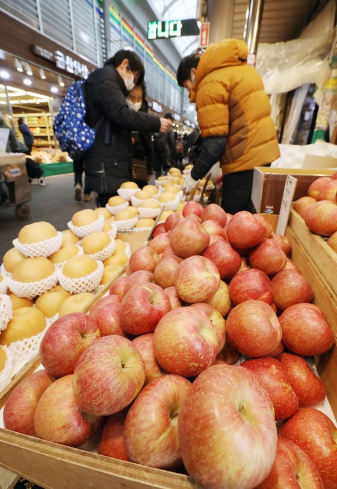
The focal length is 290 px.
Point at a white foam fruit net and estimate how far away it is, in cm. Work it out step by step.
Location: (40, 246)
Endpoints: (15, 247), (61, 243)
Span in the image = sqrt((61 - 15)**2 + (247 - 243)**2) = 46 px
Real span ~ 10.0 cm
Depth = focal length * real span / span in the image = 290 * 10.0 / 46 = 63.0 cm
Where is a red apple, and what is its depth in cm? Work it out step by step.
Location: (156, 423)
Endpoints: (147, 464), (167, 375)
Span in the image = sqrt((167 - 147)**2 + (464 - 375)**2) = 91 px
Real span ~ 9.3 cm
Depth = focal length * real span / span in the image = 290 * 9.3 / 91 = 29.6 cm
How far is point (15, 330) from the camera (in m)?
0.519
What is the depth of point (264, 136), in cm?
88.2
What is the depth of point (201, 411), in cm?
26.9
